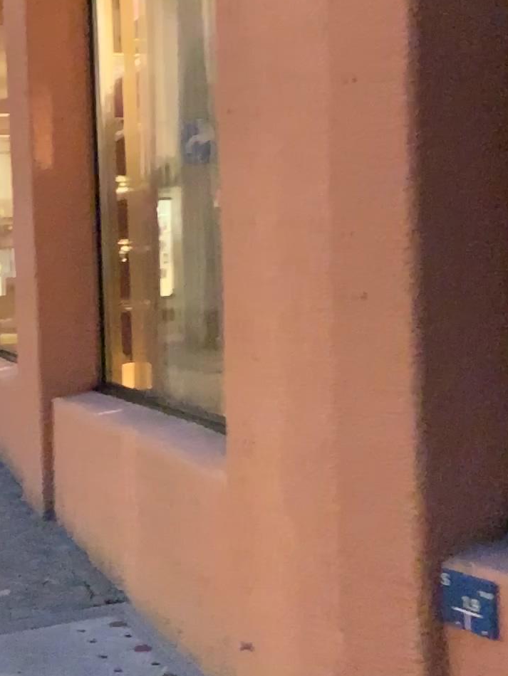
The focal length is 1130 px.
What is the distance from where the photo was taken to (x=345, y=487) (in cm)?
245

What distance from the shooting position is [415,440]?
232 cm

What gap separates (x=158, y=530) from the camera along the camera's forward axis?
12.6ft

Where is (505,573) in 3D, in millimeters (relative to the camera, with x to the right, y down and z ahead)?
(489, 458, 2224)

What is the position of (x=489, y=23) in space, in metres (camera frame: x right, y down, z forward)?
(0.49, -0.66, 2.37)

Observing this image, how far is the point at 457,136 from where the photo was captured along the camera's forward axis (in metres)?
2.34

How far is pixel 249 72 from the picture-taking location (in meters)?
2.80

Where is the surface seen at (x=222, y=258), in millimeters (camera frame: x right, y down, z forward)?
(-84, -210, 2988)

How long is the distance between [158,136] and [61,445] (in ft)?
4.65

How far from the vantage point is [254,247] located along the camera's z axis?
2.85 meters

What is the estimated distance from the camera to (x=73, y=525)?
16.0 ft

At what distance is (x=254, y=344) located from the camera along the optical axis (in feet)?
9.38

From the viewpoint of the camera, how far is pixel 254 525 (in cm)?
294
